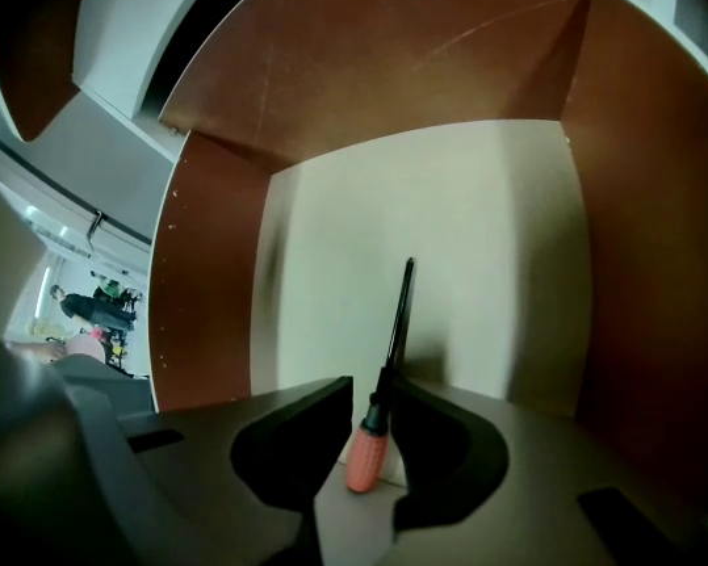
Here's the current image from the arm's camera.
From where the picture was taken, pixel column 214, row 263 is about 17.2 cm away.
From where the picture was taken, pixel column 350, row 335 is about 14.2 cm away.
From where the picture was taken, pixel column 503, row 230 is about 9.3 cm away.
